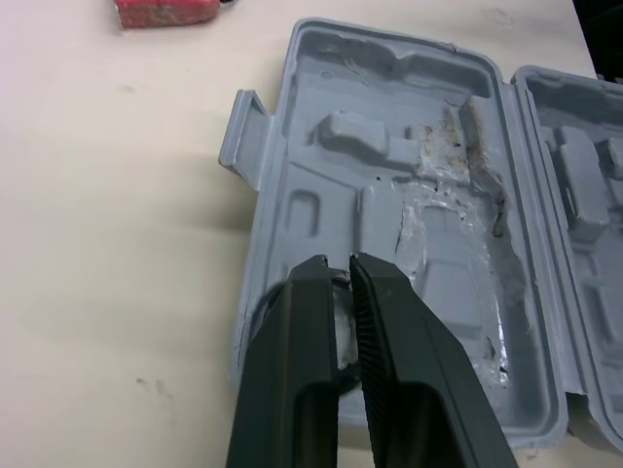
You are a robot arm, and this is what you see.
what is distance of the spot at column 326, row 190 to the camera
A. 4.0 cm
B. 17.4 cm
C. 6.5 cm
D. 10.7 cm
B
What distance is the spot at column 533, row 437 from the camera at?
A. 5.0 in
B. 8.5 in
A
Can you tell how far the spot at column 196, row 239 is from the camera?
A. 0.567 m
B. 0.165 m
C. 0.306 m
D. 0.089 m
B
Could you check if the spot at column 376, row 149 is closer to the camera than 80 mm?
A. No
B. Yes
A
